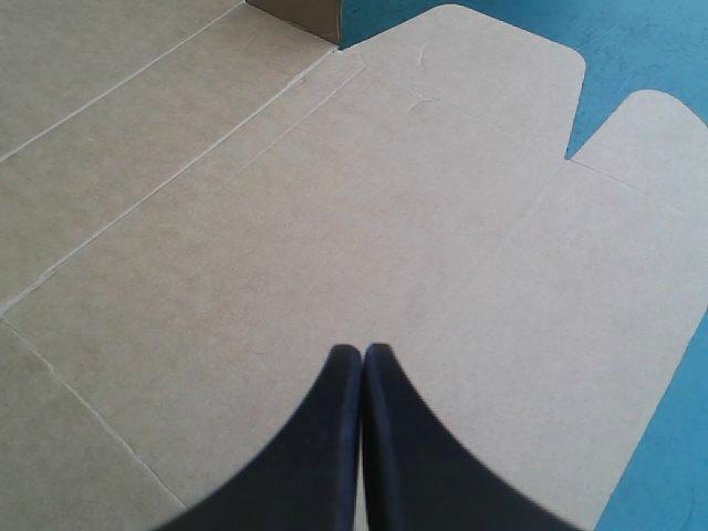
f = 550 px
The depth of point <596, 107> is 362 millimetres.
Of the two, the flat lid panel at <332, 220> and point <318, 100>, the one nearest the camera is the flat lid panel at <332, 220>.
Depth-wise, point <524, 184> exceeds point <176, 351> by 61 millimetres.
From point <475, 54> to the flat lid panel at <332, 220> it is 178 millimetres.
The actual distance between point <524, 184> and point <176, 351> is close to 215 millimetres.
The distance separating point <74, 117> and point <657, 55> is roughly 400 millimetres.
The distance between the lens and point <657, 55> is 391 millimetres.
